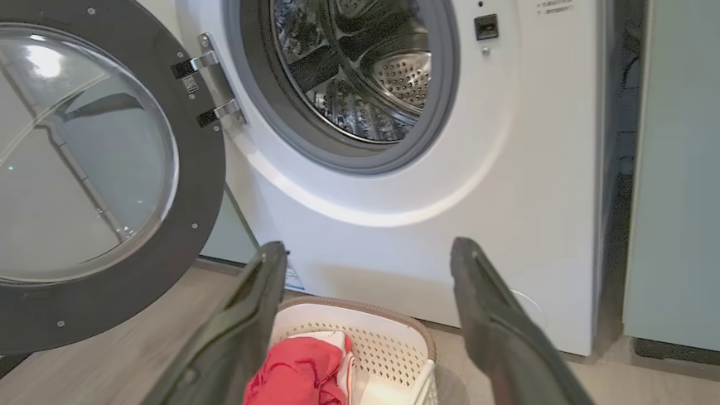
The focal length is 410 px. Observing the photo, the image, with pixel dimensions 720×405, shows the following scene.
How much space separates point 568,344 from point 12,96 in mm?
755

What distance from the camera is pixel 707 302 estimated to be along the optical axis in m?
0.434

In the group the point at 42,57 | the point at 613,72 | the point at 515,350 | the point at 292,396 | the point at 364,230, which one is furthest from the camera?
the point at 364,230

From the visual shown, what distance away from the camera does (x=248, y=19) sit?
0.535 m

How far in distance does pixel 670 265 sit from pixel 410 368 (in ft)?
1.145

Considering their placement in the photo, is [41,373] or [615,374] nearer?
[615,374]

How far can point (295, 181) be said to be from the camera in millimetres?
664

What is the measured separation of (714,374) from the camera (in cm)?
52.3

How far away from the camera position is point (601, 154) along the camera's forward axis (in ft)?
1.283

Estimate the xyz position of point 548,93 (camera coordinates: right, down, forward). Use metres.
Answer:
(0.179, -0.103, 0.376)

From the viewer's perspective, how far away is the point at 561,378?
0.216ft

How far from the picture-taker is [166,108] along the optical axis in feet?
1.764

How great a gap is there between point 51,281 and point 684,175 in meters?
0.689

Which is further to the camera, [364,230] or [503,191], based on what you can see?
[364,230]

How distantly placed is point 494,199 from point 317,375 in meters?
0.338

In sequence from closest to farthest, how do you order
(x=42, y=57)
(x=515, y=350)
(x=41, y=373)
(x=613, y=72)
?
(x=515, y=350) < (x=613, y=72) < (x=42, y=57) < (x=41, y=373)

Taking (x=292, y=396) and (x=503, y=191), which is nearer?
(x=503, y=191)

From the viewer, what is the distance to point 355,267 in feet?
2.308

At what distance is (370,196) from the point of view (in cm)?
60.4

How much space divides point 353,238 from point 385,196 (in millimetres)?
105

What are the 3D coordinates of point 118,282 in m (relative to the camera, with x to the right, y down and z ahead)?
(-0.319, 0.105, 0.538)

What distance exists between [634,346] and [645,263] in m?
0.207

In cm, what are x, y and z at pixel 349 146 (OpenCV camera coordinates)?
(-1.6, -8.2, 59.2)
